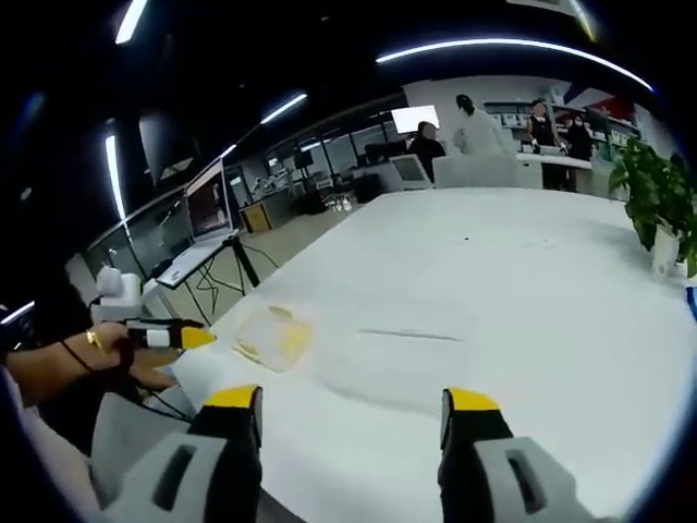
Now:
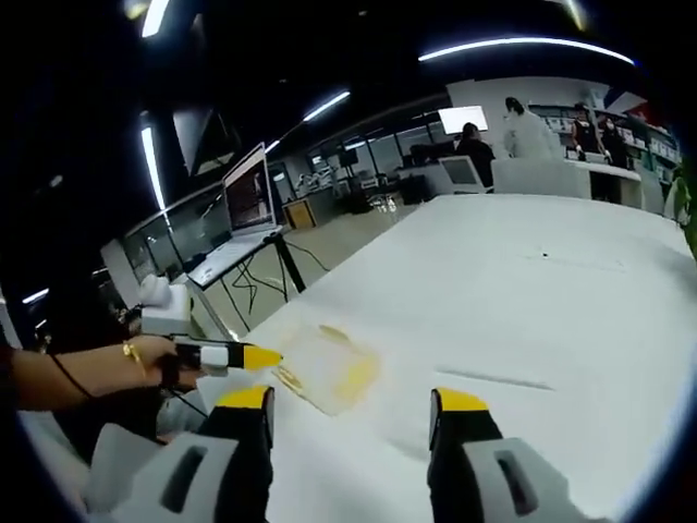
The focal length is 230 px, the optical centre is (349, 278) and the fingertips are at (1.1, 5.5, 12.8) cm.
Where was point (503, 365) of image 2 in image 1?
[419, 324]
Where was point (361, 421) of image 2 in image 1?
[302, 373]
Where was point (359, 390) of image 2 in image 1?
[301, 351]
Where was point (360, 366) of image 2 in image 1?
[300, 333]
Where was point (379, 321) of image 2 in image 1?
[318, 300]
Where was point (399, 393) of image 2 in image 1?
[332, 350]
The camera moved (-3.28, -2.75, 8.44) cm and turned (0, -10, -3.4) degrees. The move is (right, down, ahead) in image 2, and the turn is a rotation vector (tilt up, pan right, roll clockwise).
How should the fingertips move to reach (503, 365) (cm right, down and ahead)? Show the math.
Same point in image 1: (419, 324)
Lens distortion: too large to triangulate
Depth by eye ≈ 20.8 cm
Right of the camera ≈ 17.8 cm
Down from the camera ≈ 10.1 cm
From the fingertips = (right, down, depth) − fingertips = (17.8, 10.1, 20.8) − (1.1, 5.5, 12.8) = (16.7, 4.6, 8.0) cm
Between the fingers? no
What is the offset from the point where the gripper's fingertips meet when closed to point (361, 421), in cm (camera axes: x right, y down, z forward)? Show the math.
Same point in image 1: (302, 373)
Lens distortion: too large to triangulate
Depth by eye ≈ 21.5 cm
Right of the camera ≈ 1.2 cm
Down from the camera ≈ 15.6 cm
From the fingertips = (right, down, depth) − fingertips = (1.2, 15.6, 21.5) − (1.1, 5.5, 12.8) = (0.1, 10.1, 8.7) cm
Between the fingers? no
